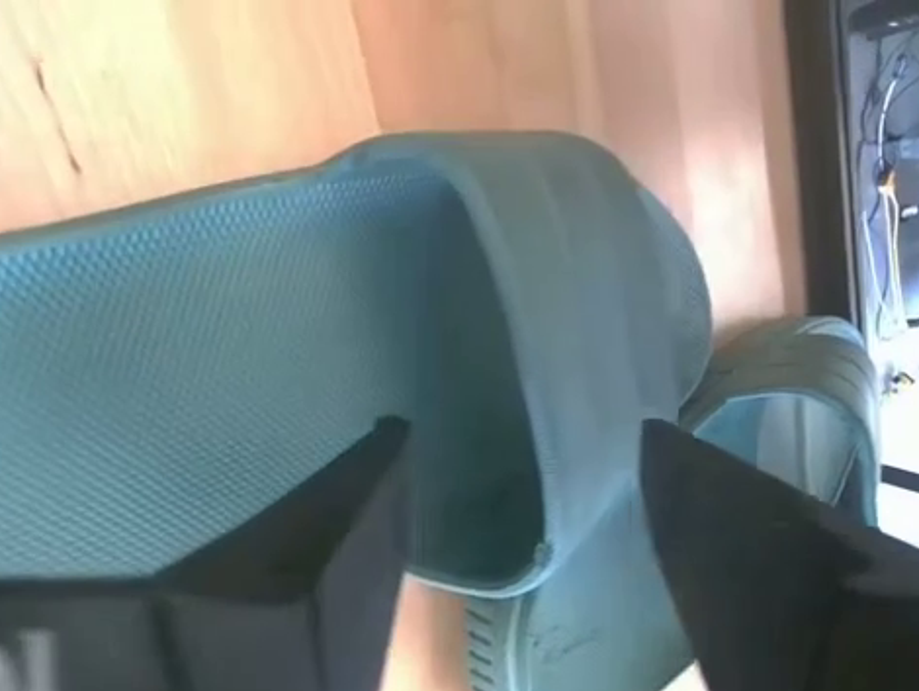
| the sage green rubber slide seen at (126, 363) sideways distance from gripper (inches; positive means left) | +3.2 |
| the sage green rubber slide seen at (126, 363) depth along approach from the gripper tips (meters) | 0.022 |
